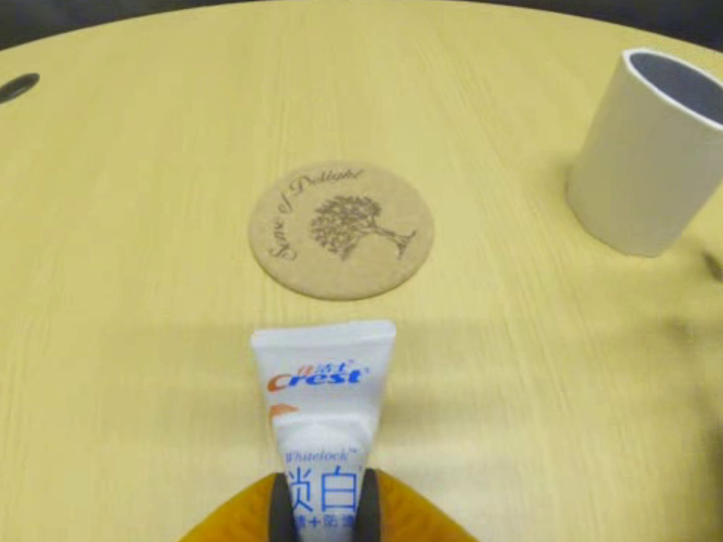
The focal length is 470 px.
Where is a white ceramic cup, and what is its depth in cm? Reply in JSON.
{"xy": [671, 131], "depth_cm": 16.6}
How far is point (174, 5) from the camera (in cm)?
60.3
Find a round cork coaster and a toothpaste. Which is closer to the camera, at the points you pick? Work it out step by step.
Round cork coaster: at (342, 217), depth ≈ 25.1 cm
Toothpaste: at (321, 361), depth ≈ 16.1 cm
Depths: 16.1 < 25.1
Closer to the camera: toothpaste
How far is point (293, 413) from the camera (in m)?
0.149
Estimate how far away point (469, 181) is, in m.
0.270
